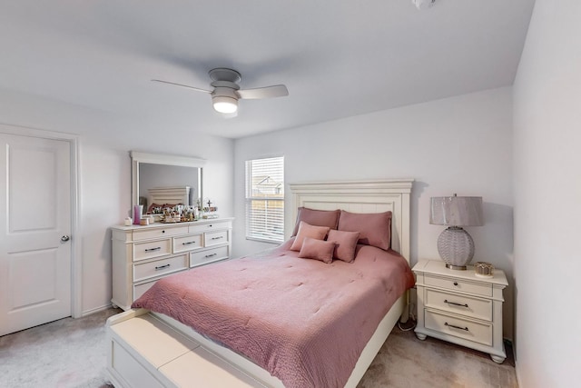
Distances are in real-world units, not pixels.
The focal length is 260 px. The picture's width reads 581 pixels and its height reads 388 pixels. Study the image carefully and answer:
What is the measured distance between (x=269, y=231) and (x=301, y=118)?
1.92m

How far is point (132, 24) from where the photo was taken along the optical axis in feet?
5.03

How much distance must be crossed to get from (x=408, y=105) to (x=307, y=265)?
6.90 feet

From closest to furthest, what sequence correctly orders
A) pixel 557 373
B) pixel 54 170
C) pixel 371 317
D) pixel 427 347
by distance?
pixel 557 373, pixel 371 317, pixel 427 347, pixel 54 170

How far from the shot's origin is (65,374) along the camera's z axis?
1.97 m

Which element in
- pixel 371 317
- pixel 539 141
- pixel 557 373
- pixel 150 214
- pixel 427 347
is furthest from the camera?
pixel 150 214

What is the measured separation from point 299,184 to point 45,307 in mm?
3222

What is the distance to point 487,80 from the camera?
2.27 meters

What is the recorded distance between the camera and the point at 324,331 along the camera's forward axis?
4.52 ft

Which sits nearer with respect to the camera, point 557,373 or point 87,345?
point 557,373

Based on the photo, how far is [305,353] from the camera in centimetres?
125

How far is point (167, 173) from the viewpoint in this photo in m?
3.73

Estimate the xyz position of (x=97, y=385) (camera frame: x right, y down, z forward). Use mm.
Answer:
(-1396, 1386, 1859)

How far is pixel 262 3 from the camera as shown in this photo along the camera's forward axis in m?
1.36

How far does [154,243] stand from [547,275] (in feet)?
11.5

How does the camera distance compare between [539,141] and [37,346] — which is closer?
[539,141]

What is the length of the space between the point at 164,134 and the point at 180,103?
1.05 m

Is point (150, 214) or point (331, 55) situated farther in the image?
point (150, 214)

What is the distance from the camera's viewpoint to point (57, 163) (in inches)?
112

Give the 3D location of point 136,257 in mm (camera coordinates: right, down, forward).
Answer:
(-1808, 747, 3020)

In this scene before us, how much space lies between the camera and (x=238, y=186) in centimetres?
468

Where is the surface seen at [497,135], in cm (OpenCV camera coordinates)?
(195, -55, 243)

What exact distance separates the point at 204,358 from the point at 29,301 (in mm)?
2456
